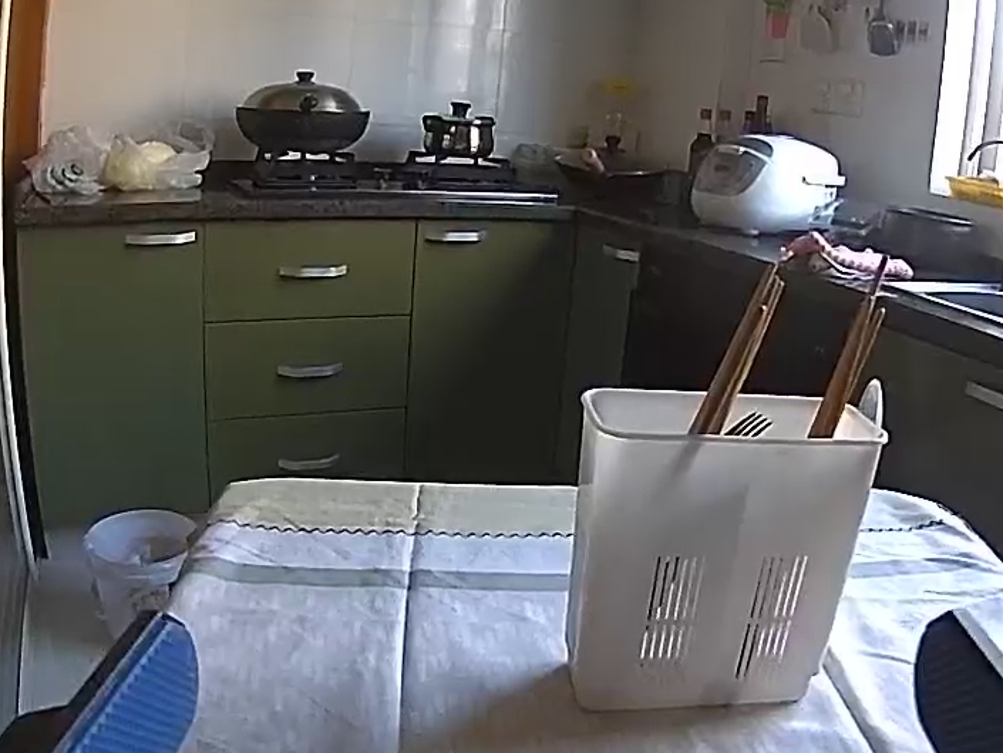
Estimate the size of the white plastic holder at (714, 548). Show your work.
Actual span ≈ 15.7 cm
Edge pixels: (715, 704), (734, 404)
Span in the image = √((734 − 715)² + (704 − 404)²) = 301 px
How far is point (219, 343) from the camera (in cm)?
174.4
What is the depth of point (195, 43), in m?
1.990
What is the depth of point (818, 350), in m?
1.376
